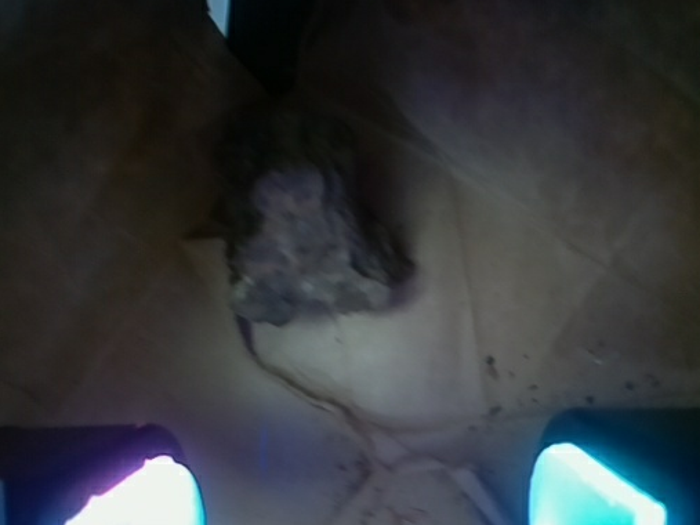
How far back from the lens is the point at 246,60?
0.102 m
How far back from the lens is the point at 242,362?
0.103 m
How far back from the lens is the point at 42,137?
0.095 m
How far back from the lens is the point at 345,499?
0.093 m
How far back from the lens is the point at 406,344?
0.095 m
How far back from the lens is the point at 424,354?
0.094 m
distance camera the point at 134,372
0.106 m
